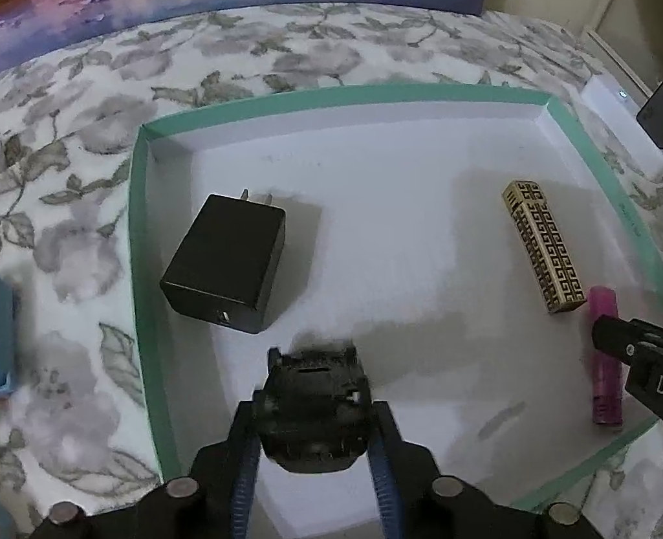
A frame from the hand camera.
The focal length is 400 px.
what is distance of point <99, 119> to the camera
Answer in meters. 0.24
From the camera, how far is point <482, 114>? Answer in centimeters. 26
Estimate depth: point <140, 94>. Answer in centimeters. 25
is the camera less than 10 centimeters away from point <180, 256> Nope.
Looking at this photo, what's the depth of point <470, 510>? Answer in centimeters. 6
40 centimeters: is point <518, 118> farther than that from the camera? Nope.
